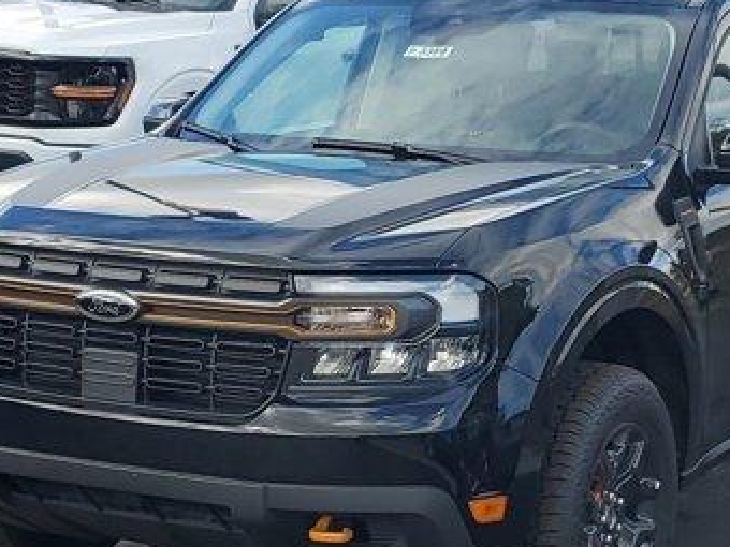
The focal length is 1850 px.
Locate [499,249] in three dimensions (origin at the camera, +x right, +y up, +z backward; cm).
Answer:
(33, 6, -454)

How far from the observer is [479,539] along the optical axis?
14.5 ft

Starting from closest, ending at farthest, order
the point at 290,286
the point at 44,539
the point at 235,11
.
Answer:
the point at 290,286, the point at 44,539, the point at 235,11

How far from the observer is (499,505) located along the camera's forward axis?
4.43 m

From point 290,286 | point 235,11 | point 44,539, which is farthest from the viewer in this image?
point 235,11

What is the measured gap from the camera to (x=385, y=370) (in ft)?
14.4

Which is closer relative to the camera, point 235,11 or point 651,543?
point 651,543

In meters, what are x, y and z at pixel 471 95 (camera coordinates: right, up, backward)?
(0.32, 0.54, -5.66)

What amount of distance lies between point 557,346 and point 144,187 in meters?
1.20

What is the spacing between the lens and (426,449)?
14.2 ft

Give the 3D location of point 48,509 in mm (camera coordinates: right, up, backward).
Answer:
(-790, -591, -4662)

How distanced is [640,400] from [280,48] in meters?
2.05

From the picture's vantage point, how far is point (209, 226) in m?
4.57

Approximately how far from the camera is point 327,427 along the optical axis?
4.32m

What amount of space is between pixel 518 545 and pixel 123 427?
1003 millimetres

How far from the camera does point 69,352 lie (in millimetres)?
4602

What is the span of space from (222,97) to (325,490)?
2197 millimetres

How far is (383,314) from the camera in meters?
4.37

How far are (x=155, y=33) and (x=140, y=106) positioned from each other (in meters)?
0.50

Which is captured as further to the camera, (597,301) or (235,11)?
(235,11)

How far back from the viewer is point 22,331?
468 cm

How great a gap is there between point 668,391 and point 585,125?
0.83m

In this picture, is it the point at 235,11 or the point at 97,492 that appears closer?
the point at 97,492
